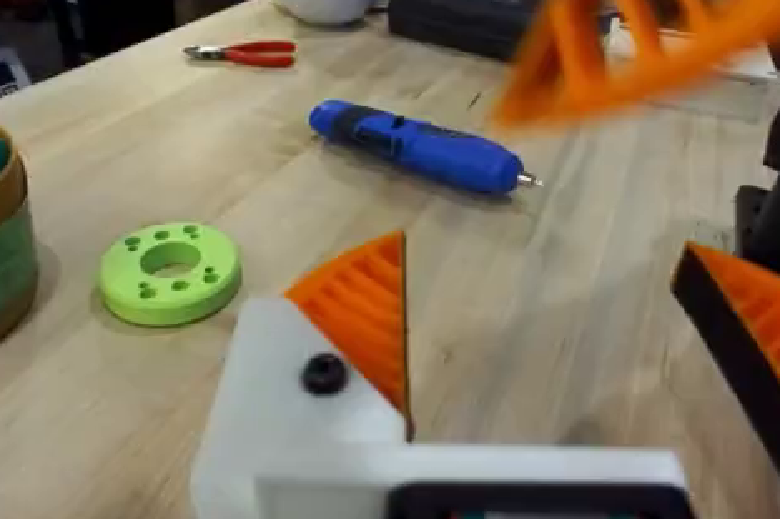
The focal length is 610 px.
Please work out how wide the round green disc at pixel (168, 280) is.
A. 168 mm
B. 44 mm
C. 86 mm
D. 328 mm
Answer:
C.
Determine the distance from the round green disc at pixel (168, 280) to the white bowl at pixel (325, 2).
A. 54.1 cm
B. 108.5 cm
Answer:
A.
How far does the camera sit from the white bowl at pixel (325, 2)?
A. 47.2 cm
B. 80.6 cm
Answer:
B.
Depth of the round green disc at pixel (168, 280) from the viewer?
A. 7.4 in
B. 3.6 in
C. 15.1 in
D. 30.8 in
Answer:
C.
